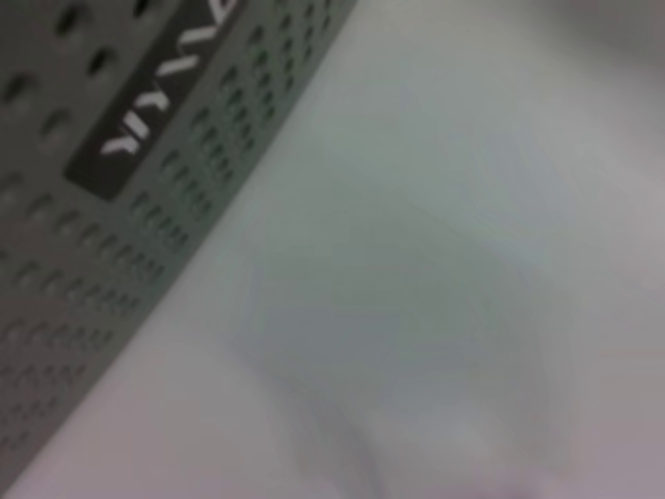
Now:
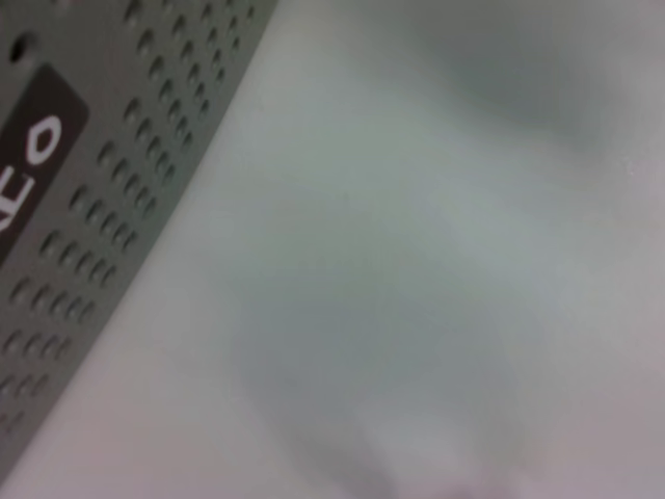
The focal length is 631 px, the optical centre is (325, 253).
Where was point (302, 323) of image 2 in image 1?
[409, 228]
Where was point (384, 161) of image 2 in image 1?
[502, 77]
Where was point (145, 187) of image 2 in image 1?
[292, 60]
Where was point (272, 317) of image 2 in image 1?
[380, 220]
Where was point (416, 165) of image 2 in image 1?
[533, 83]
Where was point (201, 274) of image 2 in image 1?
[314, 173]
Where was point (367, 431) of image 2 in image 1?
[466, 337]
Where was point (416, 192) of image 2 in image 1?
[531, 110]
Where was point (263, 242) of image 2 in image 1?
[376, 147]
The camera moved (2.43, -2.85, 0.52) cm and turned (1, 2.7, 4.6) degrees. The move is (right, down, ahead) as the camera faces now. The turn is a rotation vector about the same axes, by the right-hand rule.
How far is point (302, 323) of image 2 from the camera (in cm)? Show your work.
In image 1: (409, 228)
Lens distortion: small
Corrected for the turn = (409, 228) rotated by (-1, -2.7, -4.6) degrees = (377, 234)
Disparity in y = 234 - 323 = -89 px
Pixels from centre = 234 - 253 = -19 px
Depth = (focal length * move down - pixels from centre * move ahead) / disparity = (631 * (-2.85) - (-19) * 0.52) / (-89) = (-1798.35 - (-9.88)) / (-89) = -1788.47 / (-89) = 20.1 cm
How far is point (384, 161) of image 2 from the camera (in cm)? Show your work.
In image 1: (502, 77)
Lens distortion: small
Corrected for the turn = (502, 77) rotated by (-1, -2.7, -4.6) degrees = (456, 79)
Disparity in y = 79 - 161 = -82 px
Pixels from centre = 79 - 253 = -174 px
Depth = (focal length * move down - pixels from centre * move ahead) / disparity = (631 * (-2.85) - (-174) * 0.52) / (-82) = (-1798.35 - (-90.48)) / (-82) = -1707.87 / (-82) = 20.8 cm
